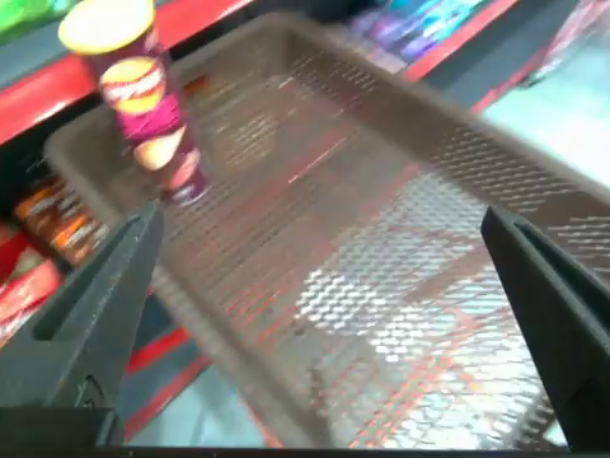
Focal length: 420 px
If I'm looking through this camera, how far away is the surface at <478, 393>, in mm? 402mm
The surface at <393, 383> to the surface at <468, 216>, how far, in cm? 21.2cm
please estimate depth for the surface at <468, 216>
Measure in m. 0.491m
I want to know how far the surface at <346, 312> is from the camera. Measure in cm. 44.4cm
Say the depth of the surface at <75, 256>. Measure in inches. 24.8in
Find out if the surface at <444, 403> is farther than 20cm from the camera yep
